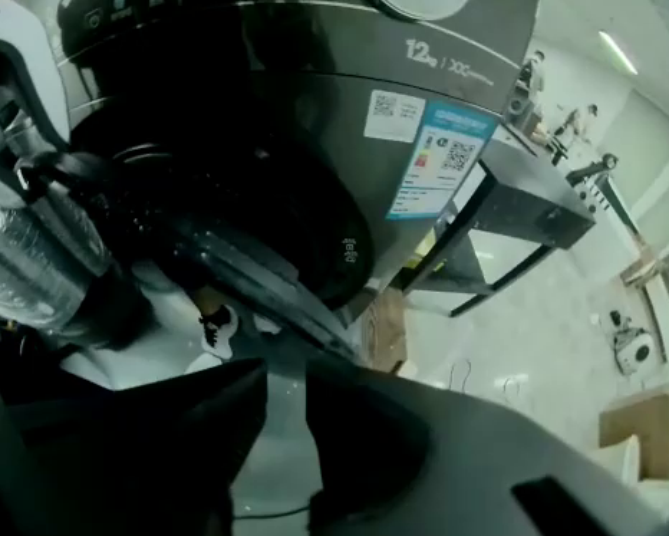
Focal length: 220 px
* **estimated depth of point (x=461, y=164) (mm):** 172
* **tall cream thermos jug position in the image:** tall cream thermos jug not visible
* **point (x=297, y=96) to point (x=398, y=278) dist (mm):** 860
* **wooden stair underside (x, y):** not in this picture
